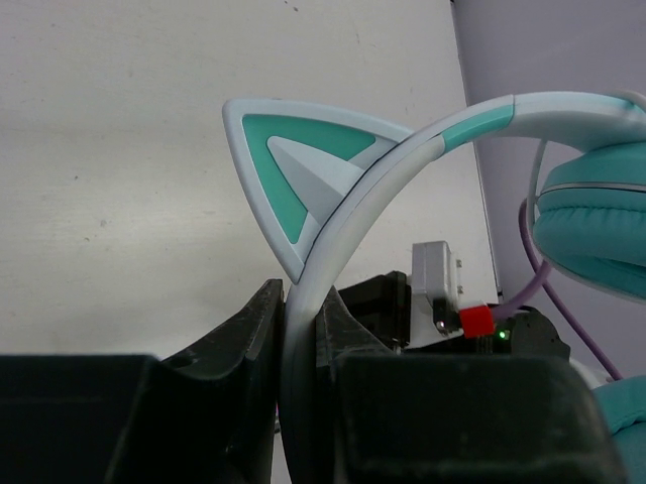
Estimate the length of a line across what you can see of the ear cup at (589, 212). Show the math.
Actual span ≈ 4.4 cm
Edges: (589, 152), (589, 281)
Apparent span = 281 - 152 = 129 px
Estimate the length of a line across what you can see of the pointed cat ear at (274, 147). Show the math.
Actual span ≈ 4.0 cm
Edges: (224, 108), (342, 199)
Apparent span = √((342 - 224)² + (199 - 108)²) = 149 px
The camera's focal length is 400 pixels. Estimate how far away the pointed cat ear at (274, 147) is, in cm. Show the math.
Distance from the camera = focal length · actual span / apparent span = 400 · 4.0 / 149 = 10.7 cm
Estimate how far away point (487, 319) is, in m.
0.25
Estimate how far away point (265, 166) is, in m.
0.11
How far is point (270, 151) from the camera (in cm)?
10.8
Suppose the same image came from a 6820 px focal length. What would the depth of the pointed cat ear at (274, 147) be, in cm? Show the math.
Distance from the camera = focal length · actual span / apparent span = 6820 · 4.0 / 149 = 183.1 cm
